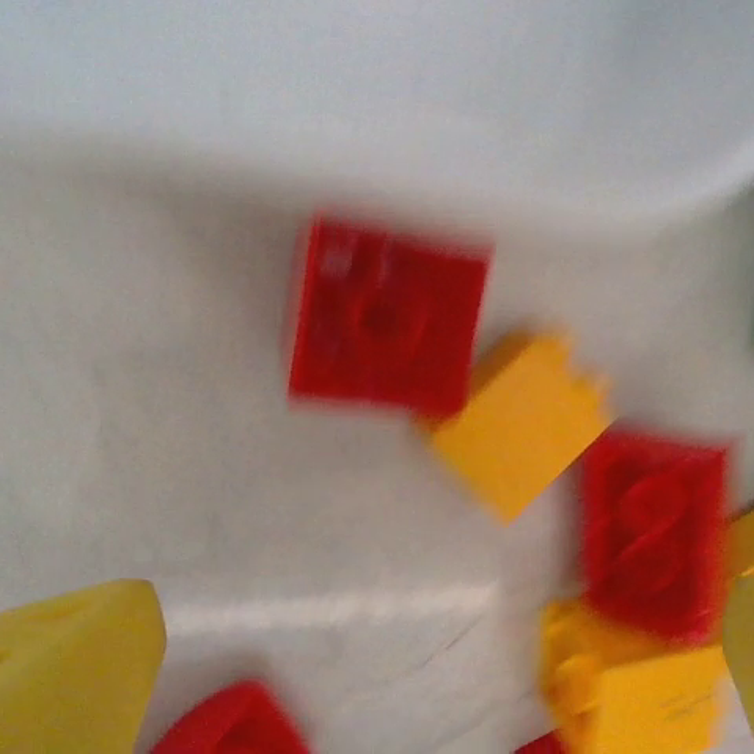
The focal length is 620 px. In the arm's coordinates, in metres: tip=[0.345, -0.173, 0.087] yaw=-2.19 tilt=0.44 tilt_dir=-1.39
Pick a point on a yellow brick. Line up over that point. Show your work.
Yellow brick: at (517, 421)
Where the gripper would land: (356, 483)
Gap right in the image ≈ 0.036 m
Gap up in the image ≈ 0.017 m
Image right, in the arm's axes = (cos(yaw), sin(yaw)) = (cos(-2.19), sin(-2.19)) = (-0.580, -0.814)
Image up, in the arm's axes = (-sin(yaw), cos(yaw)) = (0.814, -0.580)
Move = gap right × image right + gap up × image up = 0.036 × (-0.580, -0.814) + 0.017 × (0.814, -0.580) = (-0.007, -0.039) m
Target = tip + move = (0.345, -0.173) + (-0.007, -0.039) = (0.338, -0.212) m
Distance to move = √((-0.007)² + (-0.039)²) = 0.040 m
Already lined up (within 0.02 m)? 0.040 ≥ 0.02, so no
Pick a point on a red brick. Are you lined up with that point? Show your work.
Red brick: at (388, 314)
Where the gripper would land: (356, 483)
Gap right in the image ≈ -0.001 m
Gap up in the image ≈ 0.043 m
Image right, in the arm's axes = (cos(yaw), sin(yaw)) = (cos(-2.19), sin(-2.19)) = (-0.580, -0.814)
Image up, in the arm's axes = (-sin(yaw), cos(yaw)) = (0.814, -0.580)
Move = gap right × image right + gap up × image up = -0.001 × (-0.580, -0.814) + 0.043 × (0.814, -0.580) = (0.036, -0.024) m
Target = tip + move = (0.345, -0.173) + (0.036, -0.024) = (0.381, -0.197) m
Distance to move = √(0.036² + (-0.024)²) = 0.043 m
Lined up (within 0.02 m)? 0.043 ≥ 0.02, so no
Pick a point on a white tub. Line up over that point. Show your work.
White tub: at (415, 95)
Where the gripper would land: (356, 483)
Gap right in the image ≈ 0.014 m
Gap up in the image ≈ 0.092 m
Image right, in the arm's axes = (cos(yaw), sin(yaw)) = (cos(-2.19), sin(-2.19)) = (-0.580, -0.814)
Image up, in the arm's axes = (-sin(yaw), cos(yaw)) = (0.814, -0.580)
Move = gap right × image right + gap up × image up = 0.014 × (-0.580, -0.814) + 0.092 × (0.814, -0.580) = (0.067, -0.065) m
Target = tip + move = (0.345, -0.173) + (0.067, -0.065) = (0.412, -0.238) m
Distance to move = √(0.067² + (-0.065)²) = 0.093 m
Already lined up (within 0.02 m)? 0.093 ≥ 0.02, so no
